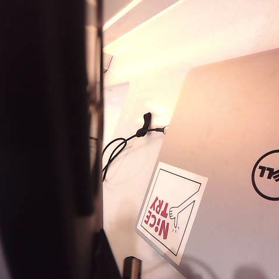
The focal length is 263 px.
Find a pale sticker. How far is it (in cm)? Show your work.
Pixel: (171, 210)
Edge pixels: (155, 249), (183, 169)
Size in pixels = √((183 - 155)² + (249 - 169)²) = 85 px
Real size ≈ 9.6 cm
Depth = focal length × real size / size in pixels = 263 × 9.6 / 85 = 29.7 cm
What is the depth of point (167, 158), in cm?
33.4
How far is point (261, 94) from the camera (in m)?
0.239
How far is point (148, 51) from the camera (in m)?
0.548
